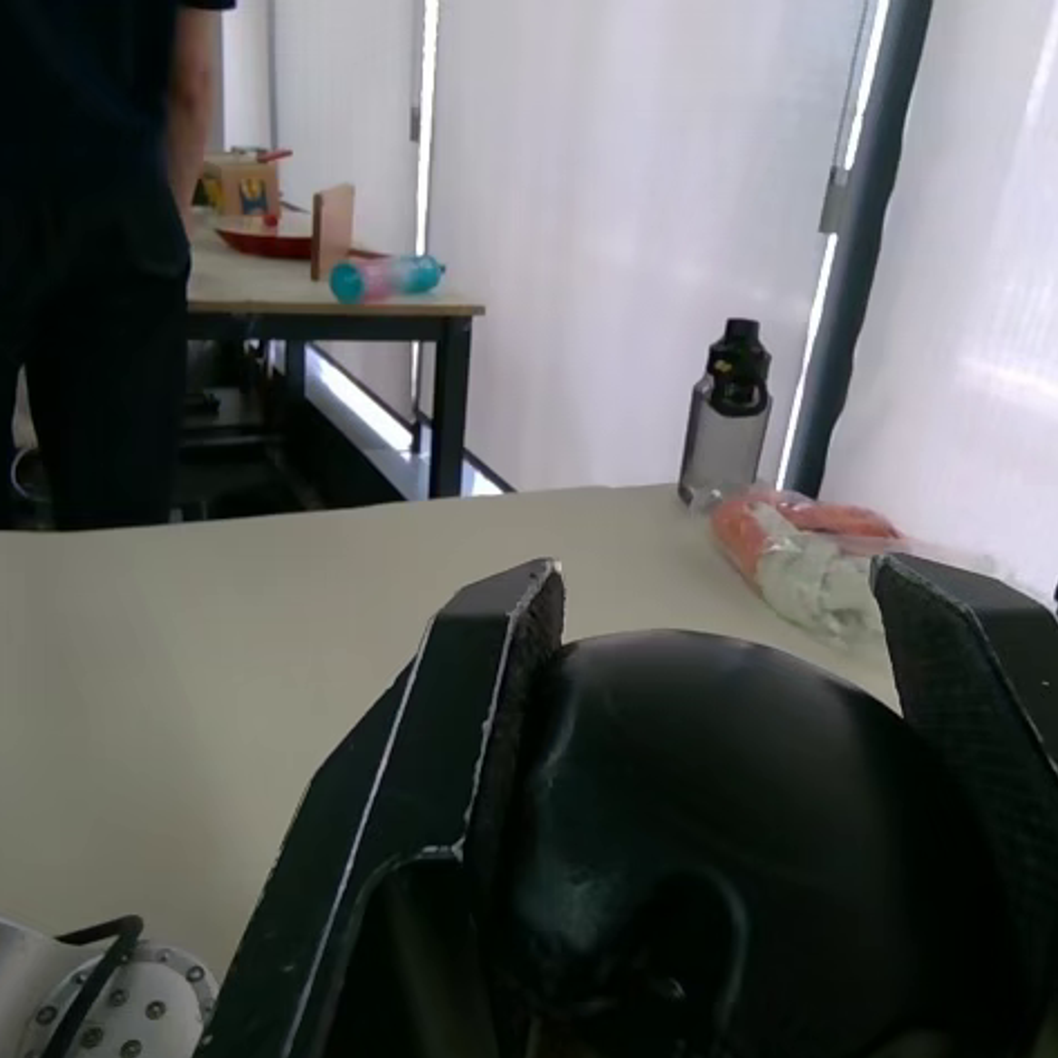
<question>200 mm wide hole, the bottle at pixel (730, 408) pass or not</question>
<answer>yes</answer>
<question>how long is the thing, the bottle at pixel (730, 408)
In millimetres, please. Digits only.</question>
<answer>184</answer>
